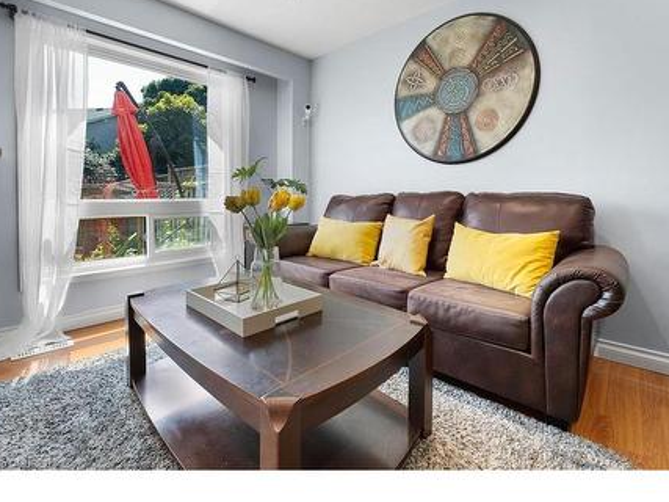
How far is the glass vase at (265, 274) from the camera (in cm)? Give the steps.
Opposite edges: (265, 248), (265, 310)
True span: about 23.1 cm
Apparent span = 310 - 248 = 62 px
Focal length: about 340 px
Depth = focal length * true span / apparent span = 340 * 23.1 / 62 = 126.7 cm
